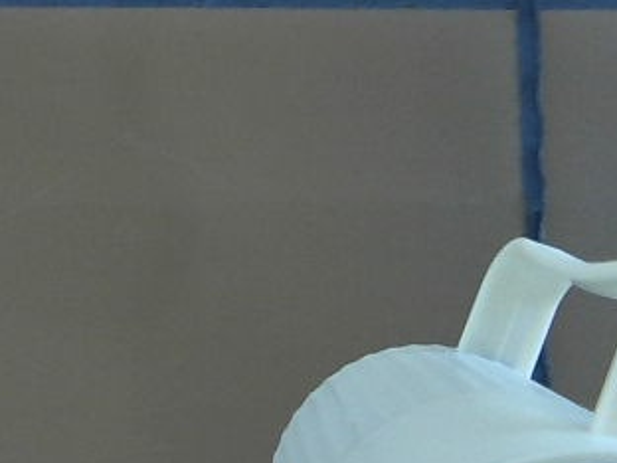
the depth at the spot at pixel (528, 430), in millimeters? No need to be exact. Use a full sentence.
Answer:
The distance between the lens and the spot at pixel (528, 430) is 192 mm.
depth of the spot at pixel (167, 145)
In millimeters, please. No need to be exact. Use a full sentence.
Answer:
The spot at pixel (167, 145) lies at roughly 345 mm from the camera.
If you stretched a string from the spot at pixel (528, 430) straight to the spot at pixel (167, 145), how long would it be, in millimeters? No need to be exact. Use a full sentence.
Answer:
The direct distance between the spot at pixel (528, 430) and the spot at pixel (167, 145) works out to 195 mm.
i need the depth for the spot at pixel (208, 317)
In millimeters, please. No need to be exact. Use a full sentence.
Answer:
Measured from the camera, the spot at pixel (208, 317) is 350 mm away.
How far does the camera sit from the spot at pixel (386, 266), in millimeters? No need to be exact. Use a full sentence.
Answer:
The picture puts the spot at pixel (386, 266) at a depth of 359 mm.
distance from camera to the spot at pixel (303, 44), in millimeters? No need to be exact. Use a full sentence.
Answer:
The z-distance from the camera to the spot at pixel (303, 44) is 351 mm.
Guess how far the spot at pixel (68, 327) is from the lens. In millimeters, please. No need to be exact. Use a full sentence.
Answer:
The distance between the camera and the spot at pixel (68, 327) comes out to 342 mm.
